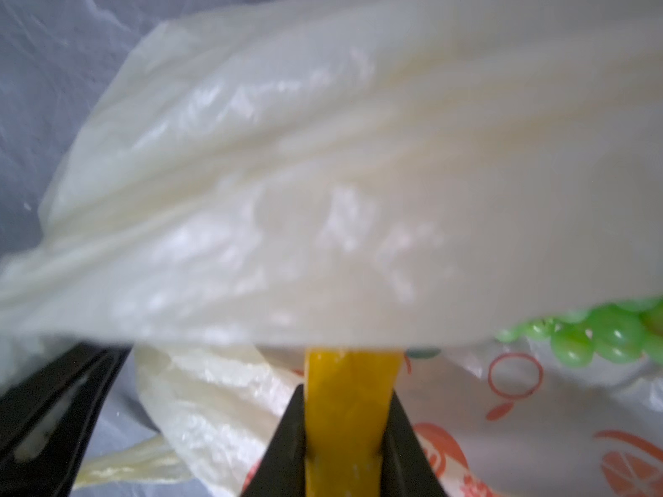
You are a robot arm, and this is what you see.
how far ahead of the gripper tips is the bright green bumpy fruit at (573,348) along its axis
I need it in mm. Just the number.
44
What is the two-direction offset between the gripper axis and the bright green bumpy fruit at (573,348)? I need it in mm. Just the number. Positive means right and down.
123, 27
